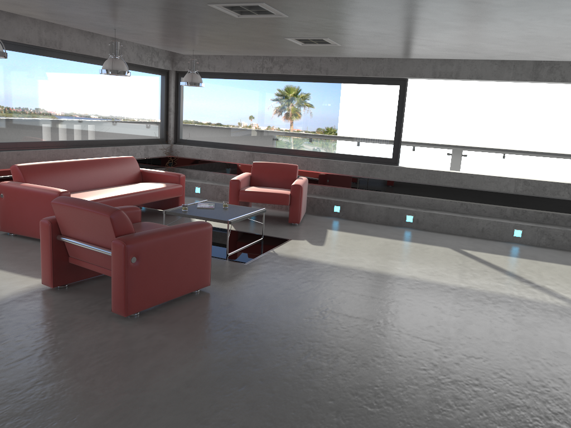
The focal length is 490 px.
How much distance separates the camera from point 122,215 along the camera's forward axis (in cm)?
399

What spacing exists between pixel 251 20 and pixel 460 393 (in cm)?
397

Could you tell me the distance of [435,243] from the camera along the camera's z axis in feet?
23.9

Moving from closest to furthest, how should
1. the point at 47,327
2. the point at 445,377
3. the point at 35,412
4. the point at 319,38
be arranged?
the point at 35,412 < the point at 445,377 < the point at 47,327 < the point at 319,38

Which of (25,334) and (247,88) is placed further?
(247,88)

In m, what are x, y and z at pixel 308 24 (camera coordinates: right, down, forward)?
(0.23, -1.96, 5.13)

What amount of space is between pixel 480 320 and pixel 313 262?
2.08 m

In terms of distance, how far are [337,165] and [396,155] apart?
3.49ft

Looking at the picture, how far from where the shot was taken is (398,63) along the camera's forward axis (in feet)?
27.3

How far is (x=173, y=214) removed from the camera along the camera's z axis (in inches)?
245

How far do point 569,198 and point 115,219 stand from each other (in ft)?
22.5

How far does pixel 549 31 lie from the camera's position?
15.3ft

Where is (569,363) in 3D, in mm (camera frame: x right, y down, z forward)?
(2156, 1132, 3752)

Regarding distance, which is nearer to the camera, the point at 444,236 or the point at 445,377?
the point at 445,377

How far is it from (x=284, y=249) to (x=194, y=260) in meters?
2.05

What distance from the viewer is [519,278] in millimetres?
5832

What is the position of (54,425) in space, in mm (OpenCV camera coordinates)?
(-1233, 1129, 2638)

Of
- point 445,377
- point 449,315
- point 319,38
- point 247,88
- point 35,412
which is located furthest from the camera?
point 247,88

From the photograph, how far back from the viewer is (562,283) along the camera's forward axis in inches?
225

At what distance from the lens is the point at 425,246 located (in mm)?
7061

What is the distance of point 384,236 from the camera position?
7558 millimetres

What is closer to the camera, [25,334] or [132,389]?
[132,389]

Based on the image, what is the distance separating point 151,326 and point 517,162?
866cm
